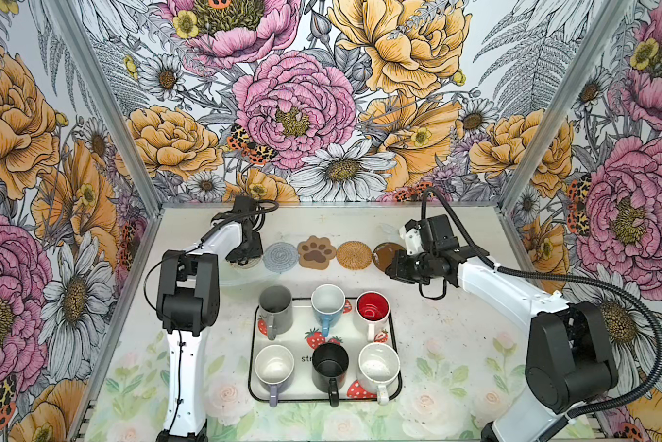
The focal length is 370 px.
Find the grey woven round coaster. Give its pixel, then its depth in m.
(279, 257), 1.100 m
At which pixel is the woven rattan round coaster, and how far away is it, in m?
(355, 256), 1.111 m
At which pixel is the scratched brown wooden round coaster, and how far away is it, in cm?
(383, 253), 112.0 cm
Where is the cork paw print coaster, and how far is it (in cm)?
(313, 253), 111.7 cm
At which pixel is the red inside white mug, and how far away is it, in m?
(374, 308), 0.958 m
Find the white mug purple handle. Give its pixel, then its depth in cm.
(274, 364), 87.1 cm
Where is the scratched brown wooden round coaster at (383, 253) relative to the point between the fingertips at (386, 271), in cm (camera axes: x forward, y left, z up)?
18.9, -2.8, 3.8
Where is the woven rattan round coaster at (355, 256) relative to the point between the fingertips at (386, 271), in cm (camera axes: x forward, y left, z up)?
18.0, 5.8, 3.0
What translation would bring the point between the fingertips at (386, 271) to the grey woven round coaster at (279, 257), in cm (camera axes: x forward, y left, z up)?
16.9, 28.8, 2.6
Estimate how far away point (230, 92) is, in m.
0.98
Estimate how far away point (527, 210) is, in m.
1.17
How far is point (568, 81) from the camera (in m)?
0.95
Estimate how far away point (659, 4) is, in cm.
73.5
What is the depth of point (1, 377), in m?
0.66
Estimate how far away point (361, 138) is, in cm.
109.7
